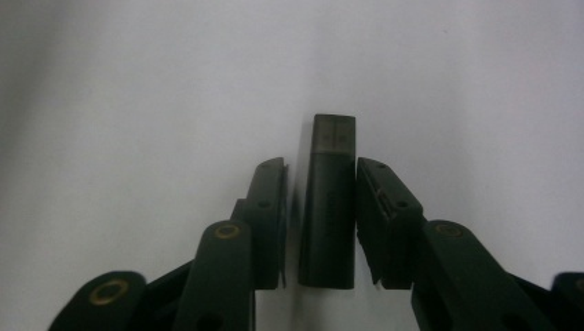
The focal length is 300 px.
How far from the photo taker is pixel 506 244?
0.110m

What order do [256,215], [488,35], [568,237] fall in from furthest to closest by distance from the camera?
1. [488,35]
2. [568,237]
3. [256,215]

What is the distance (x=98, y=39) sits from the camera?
0.124 metres

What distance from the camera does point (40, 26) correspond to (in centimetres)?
12.4

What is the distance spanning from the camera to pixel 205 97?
120 millimetres

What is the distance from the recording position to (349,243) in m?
0.088

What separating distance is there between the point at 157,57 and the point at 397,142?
0.342ft

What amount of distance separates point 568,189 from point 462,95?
2.15 inches

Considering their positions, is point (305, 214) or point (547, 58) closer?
point (305, 214)

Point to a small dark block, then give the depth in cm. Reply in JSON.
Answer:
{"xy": [329, 207], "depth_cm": 9.0}

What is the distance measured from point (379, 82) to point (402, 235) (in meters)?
0.077

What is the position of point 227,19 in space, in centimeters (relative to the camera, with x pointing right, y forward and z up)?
(-2.8, 13.0, 6.4)

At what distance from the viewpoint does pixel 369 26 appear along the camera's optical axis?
0.435ft

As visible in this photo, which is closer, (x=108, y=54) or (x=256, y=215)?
(x=256, y=215)

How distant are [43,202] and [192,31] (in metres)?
0.087

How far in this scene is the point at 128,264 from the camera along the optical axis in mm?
102

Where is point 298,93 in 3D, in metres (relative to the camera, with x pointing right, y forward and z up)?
(0.002, 0.122, 0.030)

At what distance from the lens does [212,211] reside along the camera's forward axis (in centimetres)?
10.8
